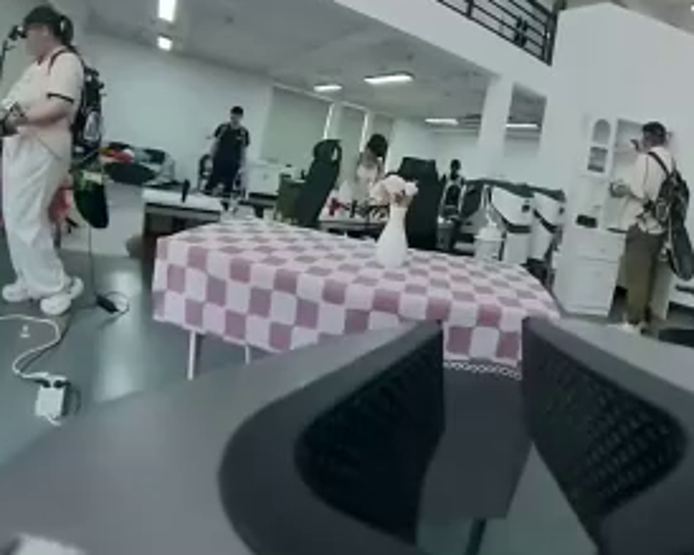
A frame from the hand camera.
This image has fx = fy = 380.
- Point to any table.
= <353, 285>
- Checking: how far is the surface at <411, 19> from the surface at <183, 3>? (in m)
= 2.97
